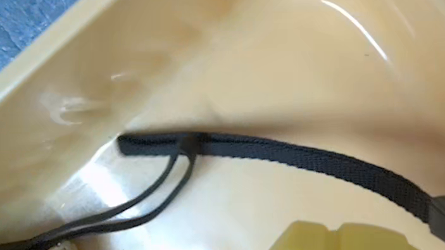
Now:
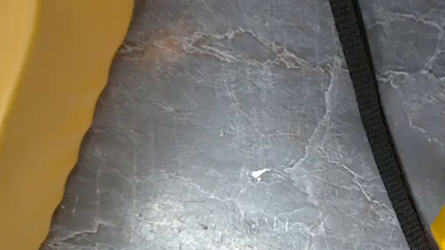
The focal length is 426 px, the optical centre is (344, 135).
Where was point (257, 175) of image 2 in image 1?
out of view
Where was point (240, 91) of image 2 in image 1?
out of view
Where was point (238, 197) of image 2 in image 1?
out of view
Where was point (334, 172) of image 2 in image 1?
out of view
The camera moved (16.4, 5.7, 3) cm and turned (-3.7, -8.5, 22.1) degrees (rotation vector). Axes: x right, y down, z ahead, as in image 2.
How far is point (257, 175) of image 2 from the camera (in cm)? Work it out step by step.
In image 1: out of view, so can't triangulate
Depth: about 16.3 cm
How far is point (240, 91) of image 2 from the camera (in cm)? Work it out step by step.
In image 1: out of view, so can't triangulate
Depth: about 15.7 cm
